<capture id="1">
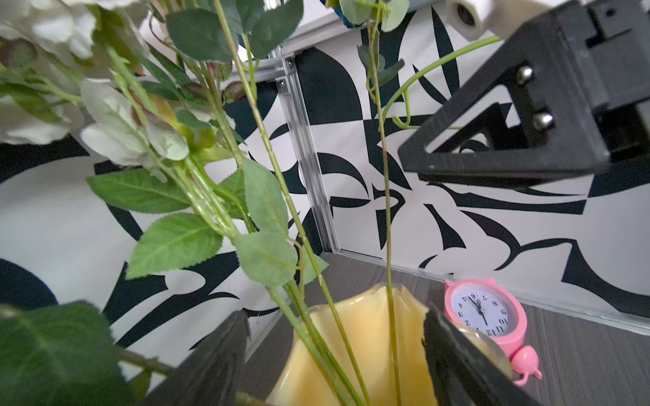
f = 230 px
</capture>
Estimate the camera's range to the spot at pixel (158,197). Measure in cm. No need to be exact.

14

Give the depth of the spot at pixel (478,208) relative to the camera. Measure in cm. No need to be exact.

41

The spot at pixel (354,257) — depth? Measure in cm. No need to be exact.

59

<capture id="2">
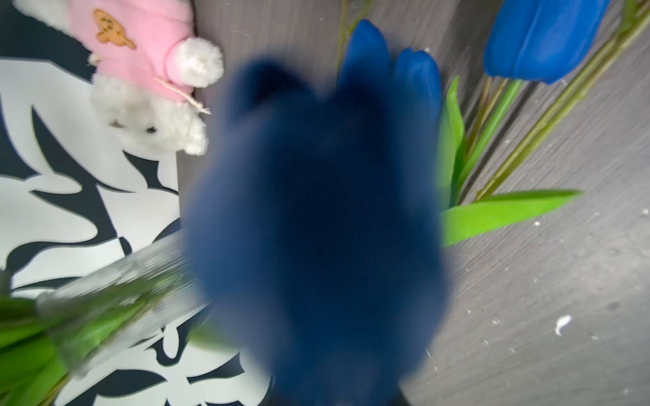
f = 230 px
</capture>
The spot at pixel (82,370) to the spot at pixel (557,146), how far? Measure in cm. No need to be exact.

34

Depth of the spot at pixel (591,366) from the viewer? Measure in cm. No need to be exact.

14

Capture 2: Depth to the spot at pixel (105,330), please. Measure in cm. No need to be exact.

18

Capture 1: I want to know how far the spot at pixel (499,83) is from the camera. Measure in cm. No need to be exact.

11

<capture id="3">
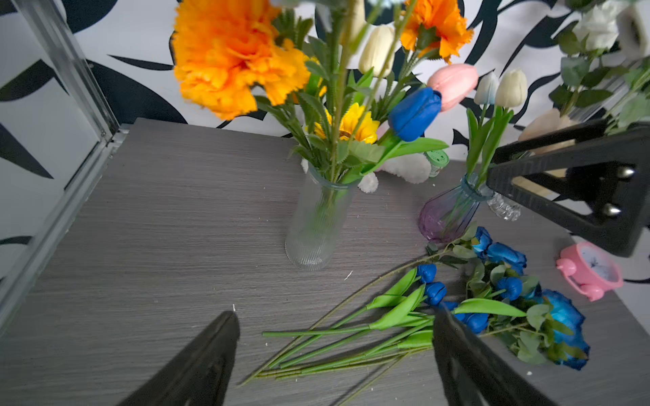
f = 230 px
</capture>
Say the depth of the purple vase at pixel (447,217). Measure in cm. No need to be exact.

44

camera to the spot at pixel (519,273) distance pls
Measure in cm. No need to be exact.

42

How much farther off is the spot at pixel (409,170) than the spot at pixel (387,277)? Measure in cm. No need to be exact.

10

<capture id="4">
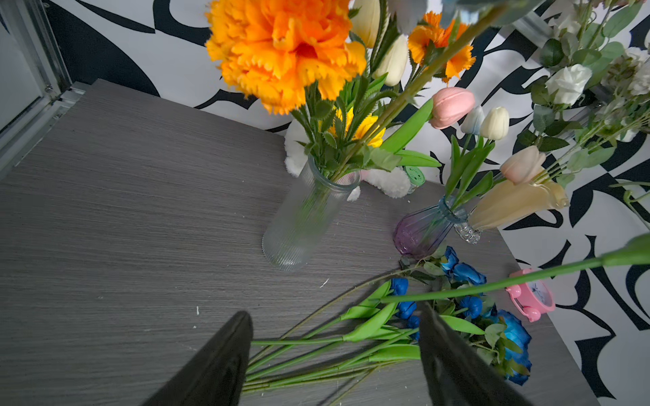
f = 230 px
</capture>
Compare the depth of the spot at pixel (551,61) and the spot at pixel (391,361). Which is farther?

spot at pixel (551,61)

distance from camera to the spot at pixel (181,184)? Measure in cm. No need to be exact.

38

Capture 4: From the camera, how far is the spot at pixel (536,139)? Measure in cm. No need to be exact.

49

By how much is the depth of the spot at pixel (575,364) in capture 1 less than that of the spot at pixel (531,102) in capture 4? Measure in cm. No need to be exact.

32

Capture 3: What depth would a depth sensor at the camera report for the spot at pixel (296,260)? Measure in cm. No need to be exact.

38

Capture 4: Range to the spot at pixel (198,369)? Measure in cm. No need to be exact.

6

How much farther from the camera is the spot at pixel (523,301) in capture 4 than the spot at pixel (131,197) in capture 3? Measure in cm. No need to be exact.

20

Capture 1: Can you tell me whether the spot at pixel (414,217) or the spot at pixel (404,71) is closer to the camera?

spot at pixel (404,71)

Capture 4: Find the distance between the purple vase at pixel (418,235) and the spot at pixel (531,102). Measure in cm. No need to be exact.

51

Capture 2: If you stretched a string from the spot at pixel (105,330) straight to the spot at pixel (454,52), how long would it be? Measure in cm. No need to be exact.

31

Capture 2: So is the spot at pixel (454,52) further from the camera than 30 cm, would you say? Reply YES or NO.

NO

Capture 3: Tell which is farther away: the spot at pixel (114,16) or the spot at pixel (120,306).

spot at pixel (114,16)

